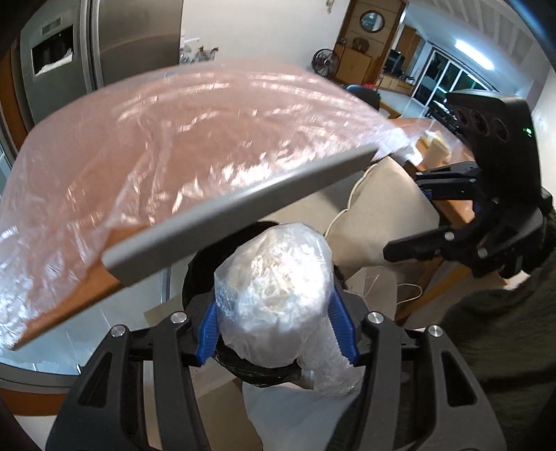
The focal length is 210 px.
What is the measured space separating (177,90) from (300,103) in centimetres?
20.0

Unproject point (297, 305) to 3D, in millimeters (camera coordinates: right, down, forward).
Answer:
(9, 32, 84)

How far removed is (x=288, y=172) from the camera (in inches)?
6.45

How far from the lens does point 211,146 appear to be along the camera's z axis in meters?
0.19

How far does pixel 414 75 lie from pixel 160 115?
6.93 meters

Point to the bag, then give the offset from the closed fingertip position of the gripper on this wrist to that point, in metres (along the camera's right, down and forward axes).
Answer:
(275,291), offset (0.000, -0.008, -0.044)

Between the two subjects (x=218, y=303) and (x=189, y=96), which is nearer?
(x=218, y=303)

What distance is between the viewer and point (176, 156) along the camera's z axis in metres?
0.18

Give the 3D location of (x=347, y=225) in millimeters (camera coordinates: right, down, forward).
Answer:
(54, -1, 154)

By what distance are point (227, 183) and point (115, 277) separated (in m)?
0.11

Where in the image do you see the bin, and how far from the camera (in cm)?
(195, 274), 28.8 cm

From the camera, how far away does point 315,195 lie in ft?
4.44

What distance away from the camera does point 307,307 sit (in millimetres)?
84

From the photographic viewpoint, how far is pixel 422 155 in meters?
0.55

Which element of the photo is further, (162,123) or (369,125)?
(369,125)

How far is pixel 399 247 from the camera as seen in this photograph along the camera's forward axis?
123 mm

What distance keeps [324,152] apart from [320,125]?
6.6 cm

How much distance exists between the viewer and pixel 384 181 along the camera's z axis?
0.15 m

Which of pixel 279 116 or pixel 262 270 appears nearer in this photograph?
pixel 262 270
